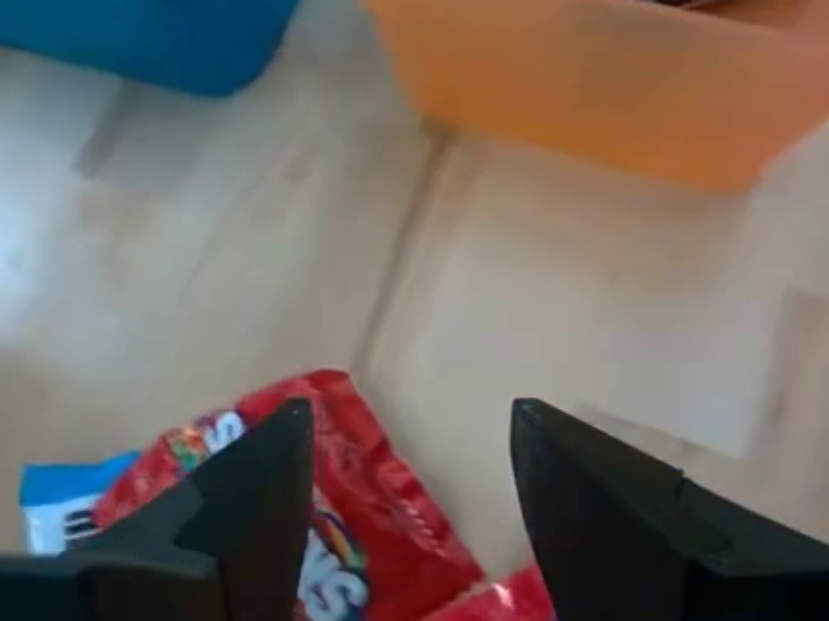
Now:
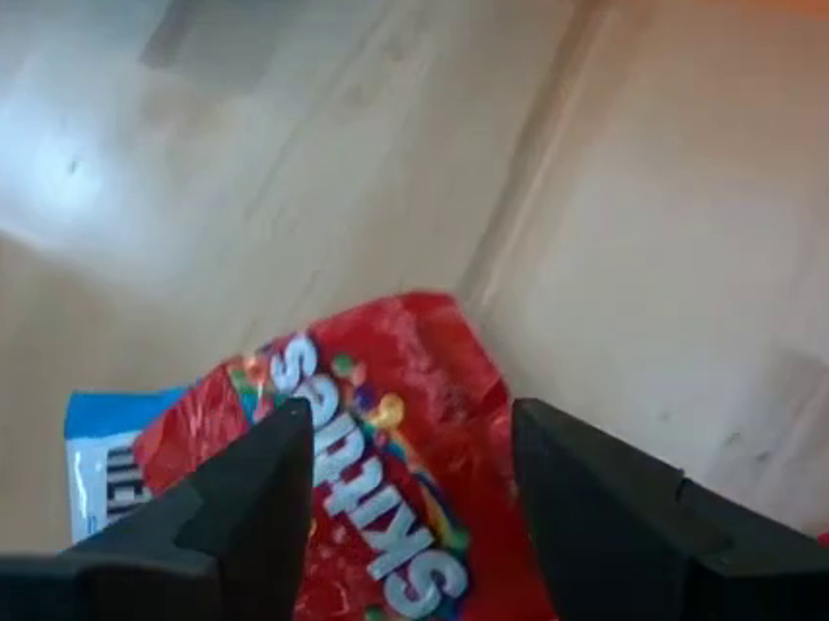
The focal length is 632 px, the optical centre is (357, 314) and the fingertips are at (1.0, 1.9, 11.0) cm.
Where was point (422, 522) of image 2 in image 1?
[330, 550]
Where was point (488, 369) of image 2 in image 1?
[375, 430]
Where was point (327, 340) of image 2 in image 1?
[250, 411]
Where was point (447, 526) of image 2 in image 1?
[349, 551]
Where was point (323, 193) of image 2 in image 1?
[238, 289]
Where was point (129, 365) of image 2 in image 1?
[68, 442]
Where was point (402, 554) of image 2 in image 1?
[316, 575]
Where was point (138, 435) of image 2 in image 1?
[94, 498]
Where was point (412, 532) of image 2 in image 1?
[323, 558]
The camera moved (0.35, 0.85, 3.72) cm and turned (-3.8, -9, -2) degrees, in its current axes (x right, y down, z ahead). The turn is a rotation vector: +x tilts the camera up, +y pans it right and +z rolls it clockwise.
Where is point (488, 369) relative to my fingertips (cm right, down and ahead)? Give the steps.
Same point in image 1: (375, 430)
Lens distortion: small
With the camera's turn undone = (375, 430) rotated by (3.8, 9, 2) degrees = (472, 391)
Parallax in y = 391 - 369 = 22 px
Pixels from centre = 391 - 314 = 77 px
Depth = (focal length * move down - pixels from centre * move ahead) / parallax = (632 * 0.85 - 77 * 3.72) / 22 = (537.2 - 286.44) / 22 = 250.76 / 22 = 11.4 cm
Right of the camera = (x - centre x) * depth / focal length = (488 - 357) * 11.4 / 632 = 2.4 cm
Down from the camera = (y - centre y) * depth / focal length = (369 - 314) * 11.4 / 632 = 1.0 cm
Offset = (right, down, depth) - fingertips = (2.4, 1.0, 11.4) - (1.0, 1.9, 11.0) = (1.4, -0.9, 0.4) cm
If I closed now, would that point be between the fingertips? maybe
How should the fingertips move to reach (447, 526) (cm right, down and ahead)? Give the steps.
Same point in image 1: (349, 551)
Lens distortion: small, but the parallax is too slight for a reliable depth
Depth ≈ 11.3 cm
Right of the camera = (x - centre x) * depth / focal length = (447 - 357) * 11.3 / 632 = 1.6 cm
Down from the camera = (y - centre y) * depth / focal length = (526 - 314) * 11.3 / 632 = 3.8 cm
Offset = (right, down, depth) - fingertips = (1.6, 3.8, 11.3) - (1.0, 1.9, 11.0) = (0.6, 1.9, 0.3) cm
If I closed now, would that point be between the fingertips? no
